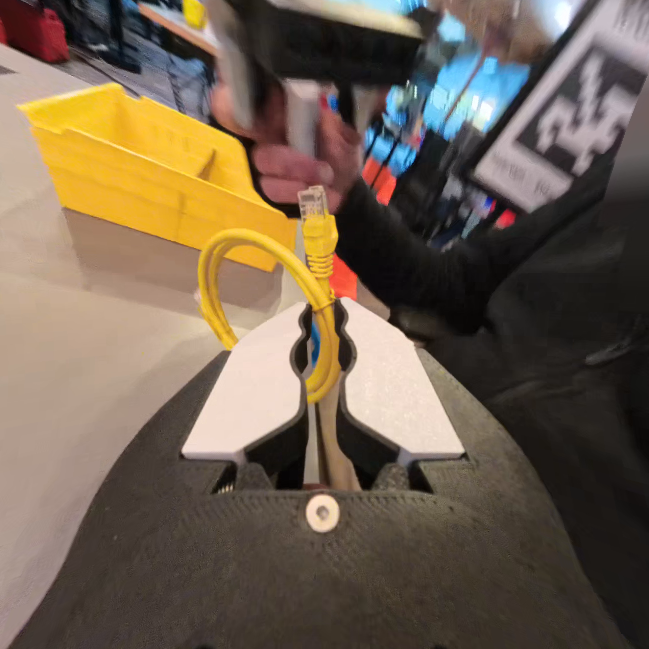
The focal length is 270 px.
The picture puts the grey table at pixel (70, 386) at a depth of 21.4cm.
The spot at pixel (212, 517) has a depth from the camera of 4.8cm.
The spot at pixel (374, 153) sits 399.4cm from the camera.
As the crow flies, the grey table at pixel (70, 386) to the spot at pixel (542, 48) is 650.2cm.
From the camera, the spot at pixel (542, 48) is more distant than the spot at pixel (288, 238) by 360.4cm.
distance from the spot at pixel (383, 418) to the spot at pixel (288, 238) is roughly 34.5cm
